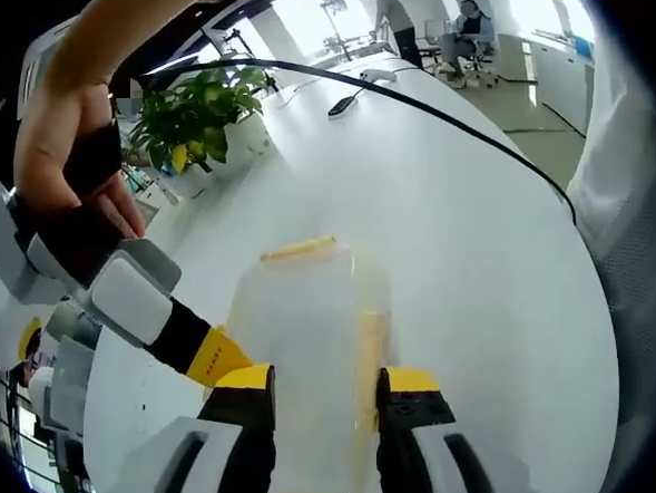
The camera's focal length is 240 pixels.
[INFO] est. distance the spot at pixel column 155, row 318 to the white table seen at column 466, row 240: 23.6 centimeters.
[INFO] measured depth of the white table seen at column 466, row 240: 19.5 centimeters.
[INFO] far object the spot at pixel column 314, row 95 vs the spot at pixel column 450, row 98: The spot at pixel column 314, row 95.
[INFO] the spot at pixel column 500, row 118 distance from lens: 129.8 centimeters.
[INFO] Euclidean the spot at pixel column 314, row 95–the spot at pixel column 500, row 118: 156.3 centimeters.
